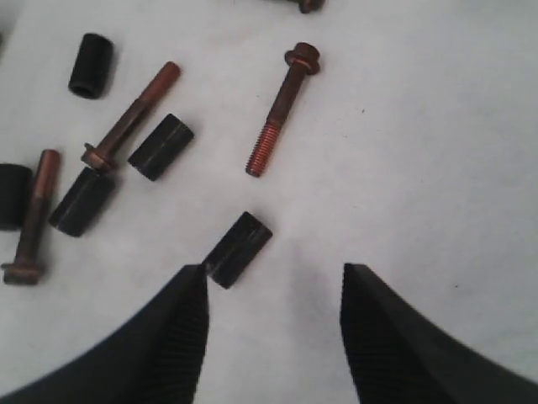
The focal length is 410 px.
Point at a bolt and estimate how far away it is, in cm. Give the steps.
Position in the image: (301, 59)
Endpoints: (265, 168), (308, 44)
Size in the image = √((308 − 265)² + (168 − 44)²) = 131 px
Real size ≈ 7.1 cm
Depth = focal length × real size / size in the image = 410 × 7.1 / 131 = 22.2 cm
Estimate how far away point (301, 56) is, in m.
0.220
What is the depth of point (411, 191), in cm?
20.2
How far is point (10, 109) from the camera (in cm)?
25.3
